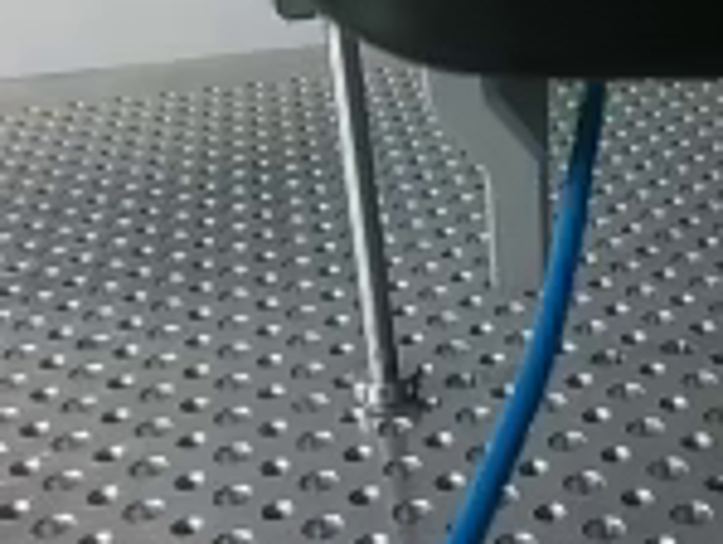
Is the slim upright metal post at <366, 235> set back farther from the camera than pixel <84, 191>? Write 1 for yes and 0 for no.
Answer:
0
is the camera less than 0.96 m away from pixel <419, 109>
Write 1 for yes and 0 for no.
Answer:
1
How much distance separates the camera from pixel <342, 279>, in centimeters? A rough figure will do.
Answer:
approx. 47 cm
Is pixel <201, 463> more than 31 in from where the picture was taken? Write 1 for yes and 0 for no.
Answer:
0
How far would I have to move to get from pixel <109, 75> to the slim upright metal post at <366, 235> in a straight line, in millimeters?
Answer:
approx. 404 mm
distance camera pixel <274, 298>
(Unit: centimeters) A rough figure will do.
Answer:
approx. 46 cm
